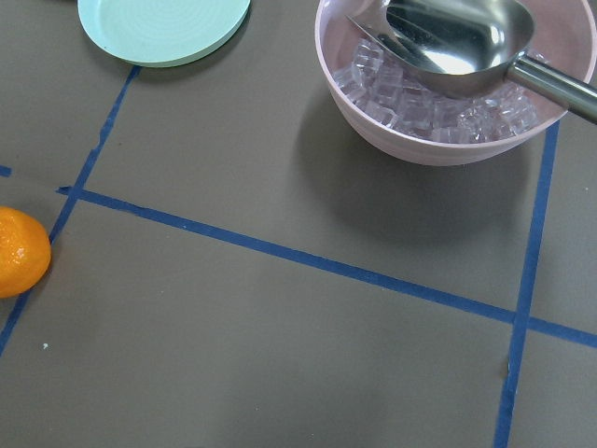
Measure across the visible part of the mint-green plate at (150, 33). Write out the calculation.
Actual span: about 15.0 cm
Edges: (87, 33), (232, 33)
Span in the image = 232 - 87 = 145 px
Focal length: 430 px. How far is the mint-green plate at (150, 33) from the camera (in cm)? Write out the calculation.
Depth = focal length * actual span / span in the image = 430 * 15.0 / 145 = 44.5 cm
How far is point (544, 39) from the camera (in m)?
0.347
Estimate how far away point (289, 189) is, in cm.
38.5
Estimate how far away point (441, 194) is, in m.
0.373
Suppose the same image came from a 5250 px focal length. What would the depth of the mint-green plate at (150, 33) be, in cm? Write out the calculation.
Depth = focal length * actual span / span in the image = 5250 * 15.0 / 145 = 543.1 cm
